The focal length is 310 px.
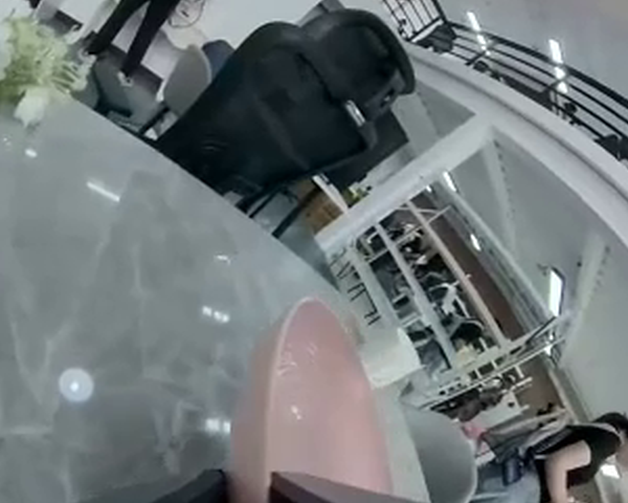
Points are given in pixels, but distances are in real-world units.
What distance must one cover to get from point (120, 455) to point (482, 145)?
399.9 cm

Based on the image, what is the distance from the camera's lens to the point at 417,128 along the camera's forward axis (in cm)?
525.7

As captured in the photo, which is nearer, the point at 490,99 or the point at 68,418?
the point at 68,418

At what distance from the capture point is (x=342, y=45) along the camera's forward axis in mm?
619

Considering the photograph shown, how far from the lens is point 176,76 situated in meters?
1.269

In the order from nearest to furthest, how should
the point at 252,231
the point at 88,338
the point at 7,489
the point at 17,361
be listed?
1. the point at 7,489
2. the point at 17,361
3. the point at 88,338
4. the point at 252,231

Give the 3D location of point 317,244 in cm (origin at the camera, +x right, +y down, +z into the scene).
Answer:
(4.0, -9.1, 388.4)

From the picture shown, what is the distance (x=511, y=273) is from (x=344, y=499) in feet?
10.444

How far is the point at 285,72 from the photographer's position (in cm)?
58.5

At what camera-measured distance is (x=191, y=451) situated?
0.607ft

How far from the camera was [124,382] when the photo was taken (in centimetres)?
17.6

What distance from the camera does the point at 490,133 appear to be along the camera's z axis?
10.670ft

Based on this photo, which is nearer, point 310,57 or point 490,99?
point 310,57

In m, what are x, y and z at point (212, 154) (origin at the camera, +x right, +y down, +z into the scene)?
(-0.231, -0.237, 0.724)

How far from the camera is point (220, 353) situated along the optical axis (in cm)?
28.0

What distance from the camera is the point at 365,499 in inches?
2.86

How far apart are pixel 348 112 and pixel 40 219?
642mm

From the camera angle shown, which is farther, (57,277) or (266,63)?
(266,63)

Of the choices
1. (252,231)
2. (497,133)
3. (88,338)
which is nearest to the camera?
(88,338)

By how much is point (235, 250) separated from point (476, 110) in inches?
149.49

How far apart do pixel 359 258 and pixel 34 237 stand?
373.5 cm

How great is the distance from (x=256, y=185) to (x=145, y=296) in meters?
0.647

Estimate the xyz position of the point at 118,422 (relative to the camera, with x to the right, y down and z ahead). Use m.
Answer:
(-0.121, 0.106, 0.153)
